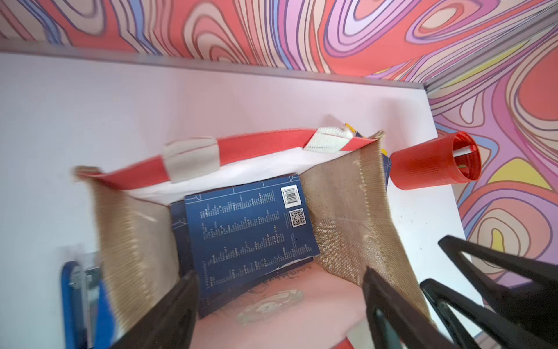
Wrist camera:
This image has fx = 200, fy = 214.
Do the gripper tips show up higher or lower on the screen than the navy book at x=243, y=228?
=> Lower
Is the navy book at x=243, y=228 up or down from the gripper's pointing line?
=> down
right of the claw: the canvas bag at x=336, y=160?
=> Yes
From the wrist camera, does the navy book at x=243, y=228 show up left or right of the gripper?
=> left
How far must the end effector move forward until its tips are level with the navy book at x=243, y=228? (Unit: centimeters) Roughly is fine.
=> 16
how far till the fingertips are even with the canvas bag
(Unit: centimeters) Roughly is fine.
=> 18
